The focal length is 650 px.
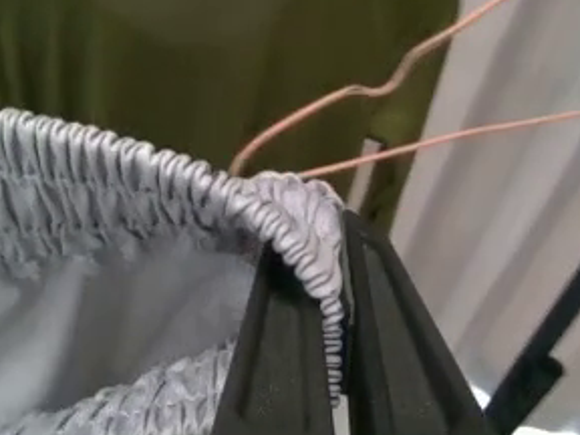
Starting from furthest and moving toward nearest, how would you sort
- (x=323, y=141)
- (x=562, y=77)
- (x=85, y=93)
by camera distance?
(x=562, y=77), (x=323, y=141), (x=85, y=93)

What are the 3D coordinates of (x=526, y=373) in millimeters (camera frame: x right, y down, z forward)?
(201, 133, 559)

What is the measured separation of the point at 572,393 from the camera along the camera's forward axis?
4.586 ft

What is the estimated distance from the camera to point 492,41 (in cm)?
109.2

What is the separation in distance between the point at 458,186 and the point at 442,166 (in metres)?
0.049

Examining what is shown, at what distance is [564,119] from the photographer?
1.109 meters

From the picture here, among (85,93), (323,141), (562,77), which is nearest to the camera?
(85,93)

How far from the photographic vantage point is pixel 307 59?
56.1 cm

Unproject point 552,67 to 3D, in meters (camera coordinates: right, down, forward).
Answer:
(0.424, -0.242, 1.083)

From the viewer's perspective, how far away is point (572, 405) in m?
1.421

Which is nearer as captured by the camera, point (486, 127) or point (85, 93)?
point (85, 93)

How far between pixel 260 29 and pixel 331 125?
13.9 cm

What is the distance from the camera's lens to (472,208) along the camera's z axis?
4.105 feet

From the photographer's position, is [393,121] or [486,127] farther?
[486,127]

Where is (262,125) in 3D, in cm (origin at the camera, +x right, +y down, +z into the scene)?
(-2.5, -8.1, 58.2)

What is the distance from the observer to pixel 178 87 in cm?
51.5

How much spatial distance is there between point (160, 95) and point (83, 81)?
0.060 meters

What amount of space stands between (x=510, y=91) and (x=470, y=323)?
48.7 cm

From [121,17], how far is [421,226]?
3.044 feet

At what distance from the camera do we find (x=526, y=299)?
4.378 ft

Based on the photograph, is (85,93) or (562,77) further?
(562,77)

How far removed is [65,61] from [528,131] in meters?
0.885

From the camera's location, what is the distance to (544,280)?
4.258 feet
